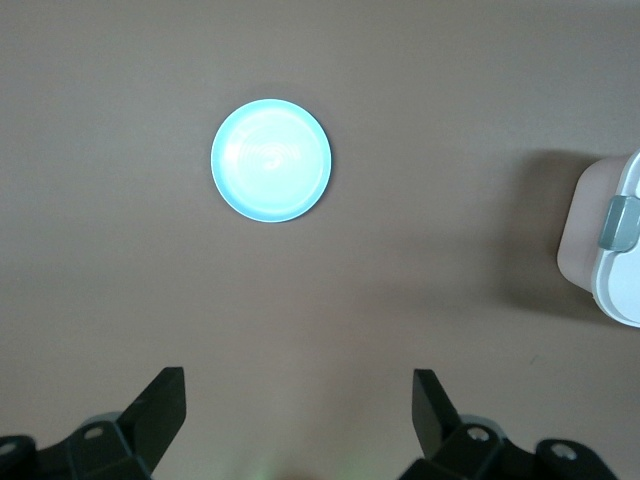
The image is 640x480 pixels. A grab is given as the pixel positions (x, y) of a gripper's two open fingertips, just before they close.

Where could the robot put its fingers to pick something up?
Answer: [[280, 161], [335, 164]]

